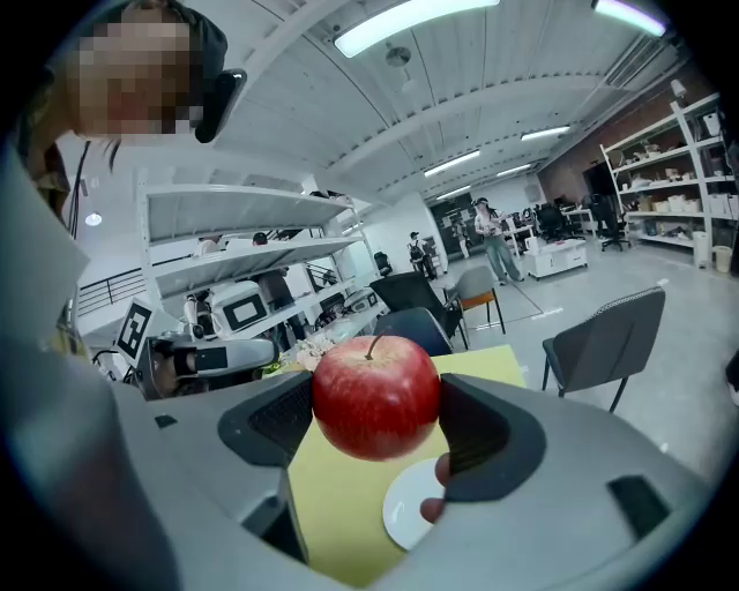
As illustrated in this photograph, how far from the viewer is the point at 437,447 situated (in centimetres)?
24.6

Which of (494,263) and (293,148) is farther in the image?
(494,263)

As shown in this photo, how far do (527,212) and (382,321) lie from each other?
506.3cm

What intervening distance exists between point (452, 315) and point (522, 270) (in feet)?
8.890

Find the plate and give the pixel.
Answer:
(408,508)

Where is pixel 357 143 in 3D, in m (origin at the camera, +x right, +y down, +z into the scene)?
(-0.266, -2.283, 2.232)

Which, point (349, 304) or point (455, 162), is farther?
point (455, 162)

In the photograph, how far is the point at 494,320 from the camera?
1.865 m

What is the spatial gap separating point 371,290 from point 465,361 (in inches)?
68.92

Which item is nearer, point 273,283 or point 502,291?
point 273,283

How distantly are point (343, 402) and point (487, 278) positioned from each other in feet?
5.542

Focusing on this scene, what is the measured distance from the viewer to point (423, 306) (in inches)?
49.66

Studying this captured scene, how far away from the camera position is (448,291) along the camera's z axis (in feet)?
4.920

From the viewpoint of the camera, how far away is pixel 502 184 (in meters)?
4.010

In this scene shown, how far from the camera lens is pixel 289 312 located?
1.025 meters

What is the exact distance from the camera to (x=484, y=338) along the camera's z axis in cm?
165.5

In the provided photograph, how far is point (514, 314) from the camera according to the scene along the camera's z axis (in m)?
1.765

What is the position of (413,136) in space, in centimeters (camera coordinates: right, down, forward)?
(67.9, -264.8, 238.7)

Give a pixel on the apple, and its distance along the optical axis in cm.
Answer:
(375, 397), 6.9 cm
